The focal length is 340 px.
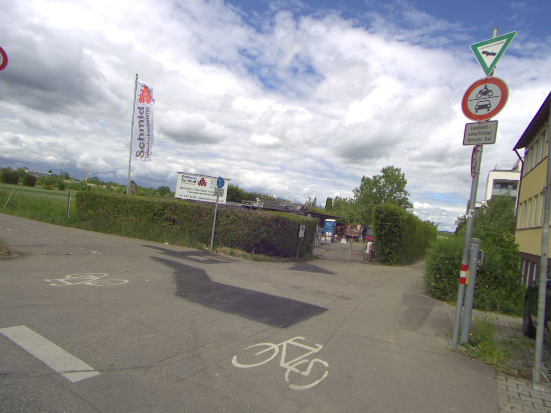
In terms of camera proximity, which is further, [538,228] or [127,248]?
[538,228]

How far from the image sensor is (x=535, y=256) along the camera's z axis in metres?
16.9

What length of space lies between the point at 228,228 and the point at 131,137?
863 cm

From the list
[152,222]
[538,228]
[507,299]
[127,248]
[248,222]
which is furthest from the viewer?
[538,228]

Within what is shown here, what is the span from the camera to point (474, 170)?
180 inches

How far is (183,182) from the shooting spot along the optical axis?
17.8m

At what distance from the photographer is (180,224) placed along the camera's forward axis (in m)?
14.5

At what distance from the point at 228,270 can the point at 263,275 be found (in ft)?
3.34

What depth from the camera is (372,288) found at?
31.3 feet

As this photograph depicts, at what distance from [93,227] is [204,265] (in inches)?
376

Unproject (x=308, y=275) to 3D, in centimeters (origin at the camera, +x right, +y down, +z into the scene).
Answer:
(100, 208, 1047)

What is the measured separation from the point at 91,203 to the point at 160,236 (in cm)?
517

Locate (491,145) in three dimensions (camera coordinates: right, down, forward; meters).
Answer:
(2.87, -0.78, 4.52)

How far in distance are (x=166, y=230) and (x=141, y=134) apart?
6142mm

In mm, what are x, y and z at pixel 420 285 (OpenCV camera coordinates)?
(5067, 2662, 11808)

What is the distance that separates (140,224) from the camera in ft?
50.6

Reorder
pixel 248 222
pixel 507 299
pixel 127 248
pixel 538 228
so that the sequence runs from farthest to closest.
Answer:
1. pixel 538 228
2. pixel 248 222
3. pixel 127 248
4. pixel 507 299

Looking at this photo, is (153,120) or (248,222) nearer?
(248,222)

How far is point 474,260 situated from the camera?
16.0 ft

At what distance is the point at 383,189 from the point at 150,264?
167 ft

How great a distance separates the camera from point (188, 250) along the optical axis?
42.2 ft

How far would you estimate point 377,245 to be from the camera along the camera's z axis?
22.1 meters

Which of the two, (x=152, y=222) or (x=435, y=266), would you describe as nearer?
(x=435, y=266)
